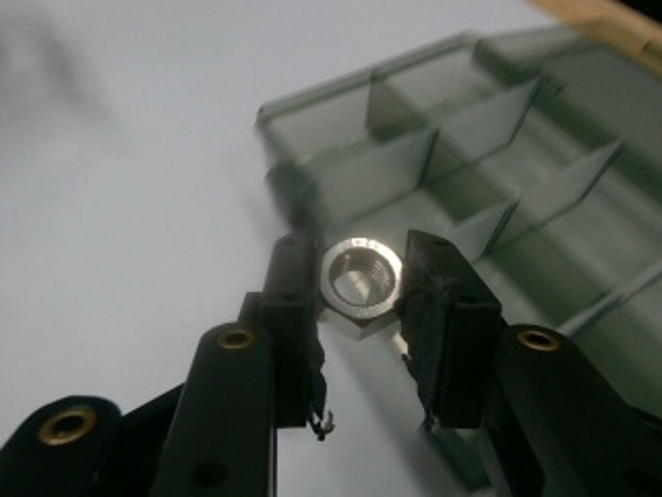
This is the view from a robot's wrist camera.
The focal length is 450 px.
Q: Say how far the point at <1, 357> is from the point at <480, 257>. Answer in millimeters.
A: 209 millimeters
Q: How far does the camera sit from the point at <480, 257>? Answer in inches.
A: Around 8.1 inches.
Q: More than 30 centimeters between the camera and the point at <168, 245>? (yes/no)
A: No
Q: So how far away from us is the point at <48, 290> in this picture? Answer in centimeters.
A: It's roughly 19.5 centimeters from the lens.
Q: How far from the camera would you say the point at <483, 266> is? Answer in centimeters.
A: That's 20.5 centimeters.
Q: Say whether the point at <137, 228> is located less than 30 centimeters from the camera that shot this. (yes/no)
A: Yes
